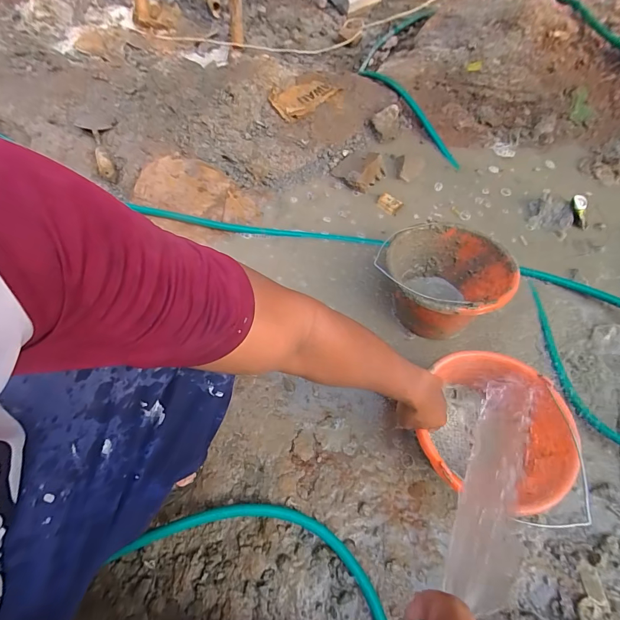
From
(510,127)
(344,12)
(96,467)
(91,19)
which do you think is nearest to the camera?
(96,467)

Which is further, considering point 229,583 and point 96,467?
point 229,583

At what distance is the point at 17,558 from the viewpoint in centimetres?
24.2

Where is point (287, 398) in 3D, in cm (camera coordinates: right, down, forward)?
(-4.5, 18.2, 71.6)

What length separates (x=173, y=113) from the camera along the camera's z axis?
3.132ft

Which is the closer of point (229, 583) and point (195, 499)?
point (229, 583)

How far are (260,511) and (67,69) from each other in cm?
137.5

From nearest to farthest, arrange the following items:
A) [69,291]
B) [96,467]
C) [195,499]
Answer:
1. [69,291]
2. [96,467]
3. [195,499]

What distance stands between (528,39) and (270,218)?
99.7 centimetres

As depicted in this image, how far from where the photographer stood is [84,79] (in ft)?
3.526

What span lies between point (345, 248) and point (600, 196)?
2.195 ft

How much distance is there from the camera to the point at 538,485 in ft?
1.723

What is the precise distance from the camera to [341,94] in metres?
1.056

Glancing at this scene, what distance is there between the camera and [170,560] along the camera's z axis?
0.553 metres

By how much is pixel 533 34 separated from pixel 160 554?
1.651 metres

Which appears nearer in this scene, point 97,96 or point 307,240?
point 307,240

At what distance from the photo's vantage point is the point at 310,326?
0.335m

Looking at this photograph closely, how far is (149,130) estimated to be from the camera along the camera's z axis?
0.954 metres

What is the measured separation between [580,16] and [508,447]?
1530 millimetres

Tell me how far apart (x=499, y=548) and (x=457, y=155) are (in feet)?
3.046

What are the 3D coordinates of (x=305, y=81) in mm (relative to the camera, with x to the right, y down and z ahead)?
(-13, -694, 1066)

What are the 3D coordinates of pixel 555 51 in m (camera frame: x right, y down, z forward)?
(0.758, -0.796, 1.079)

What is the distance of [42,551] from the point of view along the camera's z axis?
251 mm
